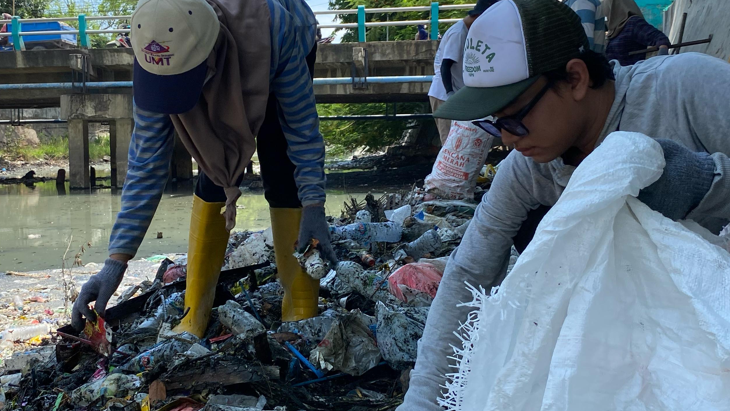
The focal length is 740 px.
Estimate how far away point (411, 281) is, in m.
2.914
